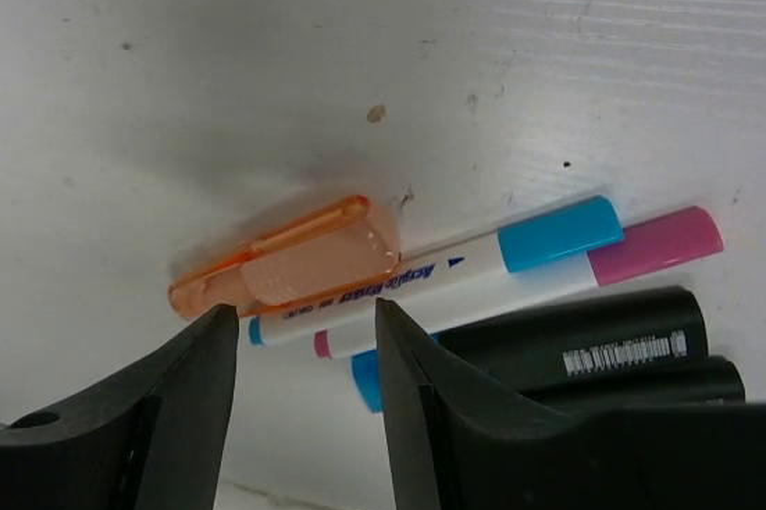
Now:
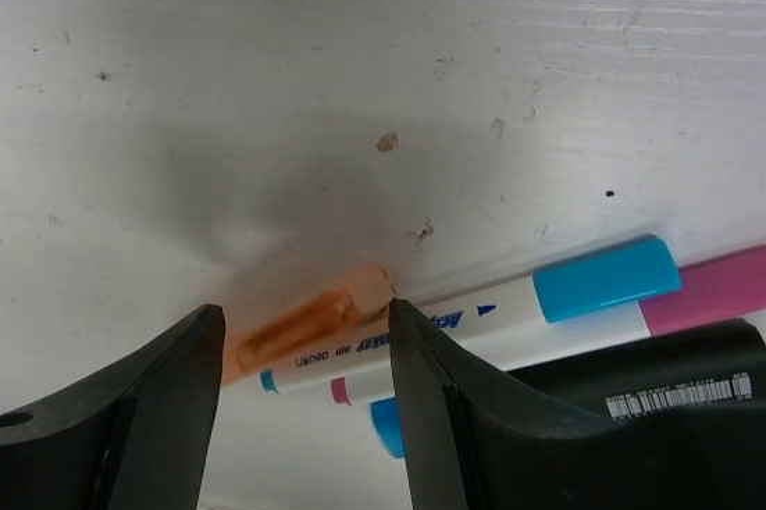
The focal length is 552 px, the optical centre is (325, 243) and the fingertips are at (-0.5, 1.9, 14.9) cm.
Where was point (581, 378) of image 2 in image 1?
[542, 334]
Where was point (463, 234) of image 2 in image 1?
[440, 196]
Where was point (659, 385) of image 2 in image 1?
[609, 341]
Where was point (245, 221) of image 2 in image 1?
[247, 182]
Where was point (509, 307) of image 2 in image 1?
[476, 259]
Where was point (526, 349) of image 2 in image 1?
[490, 298]
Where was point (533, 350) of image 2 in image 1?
[496, 300]
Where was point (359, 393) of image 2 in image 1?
[340, 347]
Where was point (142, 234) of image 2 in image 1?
[152, 193]
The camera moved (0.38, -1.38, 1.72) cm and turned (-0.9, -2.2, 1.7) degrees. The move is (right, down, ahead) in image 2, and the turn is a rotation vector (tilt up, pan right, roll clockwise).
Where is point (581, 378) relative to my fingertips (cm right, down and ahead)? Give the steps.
In image 1: (542, 334)
Lens distortion: small
Without the rotation = (542, 334) rotated by (0.9, 2.2, -1.7) degrees = (569, 320)
Parallax in y = 320 - 378 = -58 px
Pixels from centre = 320 - 243 = 77 px
Depth = (focal length * move down - pixels from centre * move ahead) / parallax = (552 * (-1.38) - 77 * 1.72) / (-58) = (-761.76 - 132.44) / (-58) = -894.2 / (-58) = 15.4 cm
Right of the camera = (x - centre x) * depth / focal length = (581 - 325) * 15.4 / 552 = 7.1 cm
Down from the camera = (y - centre y) * depth / focal length = (378 - 243) * 15.4 / 552 = 3.8 cm
From the fingertips = (right, down, depth) - fingertips = (7.1, 3.8, 15.4) - (-0.5, 1.9, 14.9) = (7.6, 1.9, 0.5) cm
Between the fingers? no
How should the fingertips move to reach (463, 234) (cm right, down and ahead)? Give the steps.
In image 1: (440, 196)
Lens distortion: small
Without the rotation = (440, 196) rotated by (0.9, 2.2, -1.7) degrees = (461, 183)
Parallax in y = 183 - 234 = -51 px
Pixels from centre = 183 - 243 = -60 px
Depth = (focal length * move down - pixels from centre * move ahead) / parallax = (552 * (-1.38) - (-60) * 1.72) / (-51) = (-761.76 - (-103.2)) / (-51) = -658.56 / (-51) = 12.9 cm
Right of the camera = (x - centre x) * depth / focal length = (463 - 325) * 12.9 / 552 = 3.2 cm
Down from the camera = (y - centre y) * depth / focal length = (234 - 243) * 12.9 / 552 = -0.2 cm
From the fingertips = (right, down, depth) - fingertips = (3.2, -0.2, 12.9) - (-0.5, 1.9, 14.9) = (3.7, -2.1, -2.0) cm
Between the fingers? no
